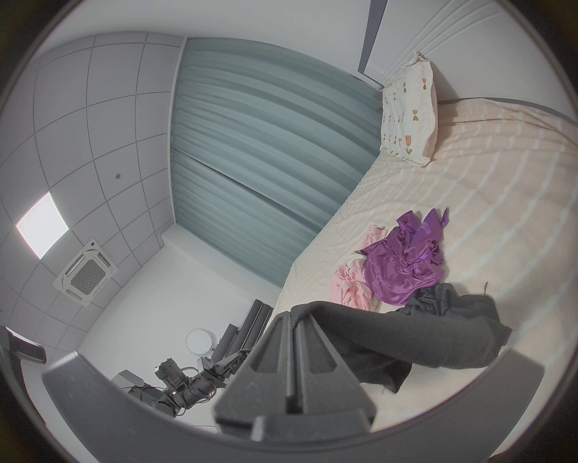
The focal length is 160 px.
Camera-wise, the point at (384, 308) or the point at (186, 223), which is closer?
The point at (384, 308) is closer to the camera.
Which is more close to camera, the point at (161, 274) or the point at (154, 150)?
That would be the point at (154, 150).
Depth reading at the point at (209, 293)?
Approximately 2.79 m.
Could you check if the point at (172, 288) is closer to the camera than 1 m?
no
In this picture, how far from the camera is the point at (237, 273)?
It's 2.97 m away.
What distance separates the point at (186, 223) from the point at (209, 293)?
Best guess: 1.52 m.
